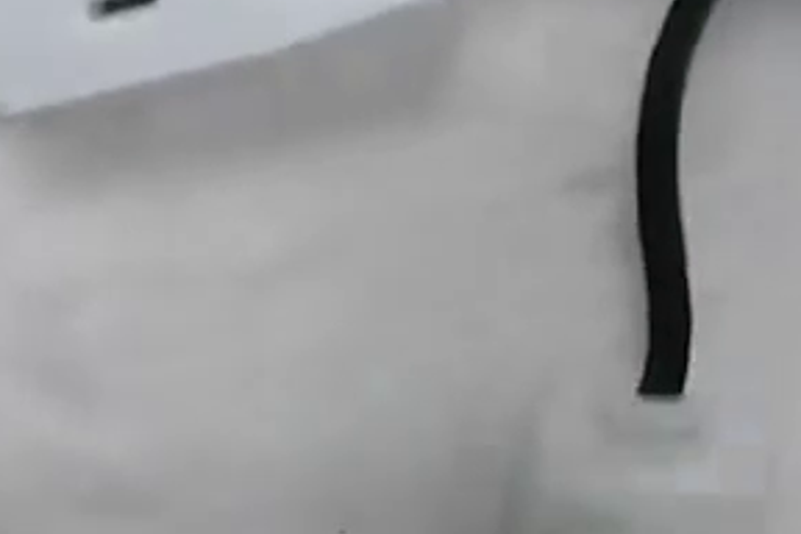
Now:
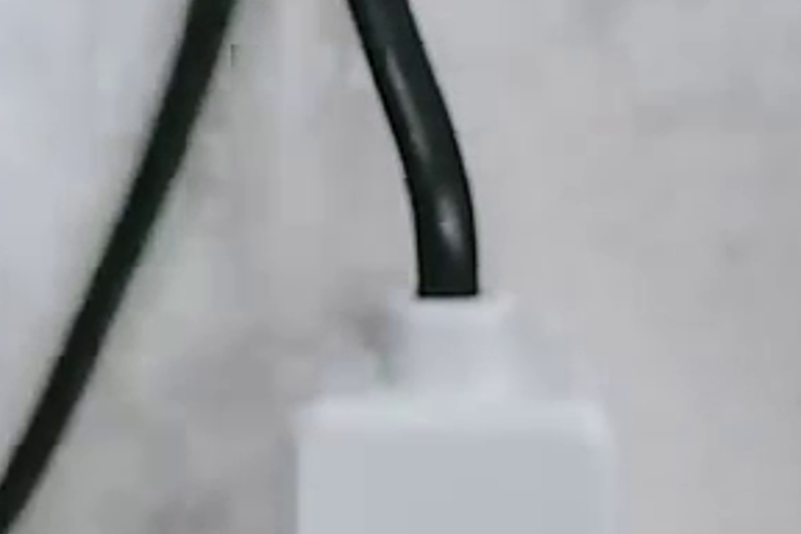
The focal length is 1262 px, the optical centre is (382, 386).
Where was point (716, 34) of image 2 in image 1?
[286, 232]
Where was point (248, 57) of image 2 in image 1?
out of view
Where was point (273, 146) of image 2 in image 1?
out of view
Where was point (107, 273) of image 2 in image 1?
out of view
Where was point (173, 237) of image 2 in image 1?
out of view
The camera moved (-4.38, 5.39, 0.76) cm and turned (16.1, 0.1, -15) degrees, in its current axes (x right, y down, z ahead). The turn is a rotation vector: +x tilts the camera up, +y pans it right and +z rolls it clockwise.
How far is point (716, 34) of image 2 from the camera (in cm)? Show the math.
In image 1: (286, 232)
Lens distortion: small
With the camera's turn undone = (286, 232) rotated by (-16.1, -0.1, 15) degrees = (280, 565)
Shift in y = 565 − 34 = 531 px
Pixels from centre = 565 − 386 = 179 px
Depth = (focal length × move down − pixels from centre × move ahead) ÷ shift = (1262 × 5.39 − 179 × 0.76) ÷ 531 = (6802.18 − 136.04) ÷ 531 = 6666.14 ÷ 531 = 12.6 cm
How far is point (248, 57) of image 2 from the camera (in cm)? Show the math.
In image 1: out of view, so can't triangulate
Estimated depth ≈ 12.9 cm
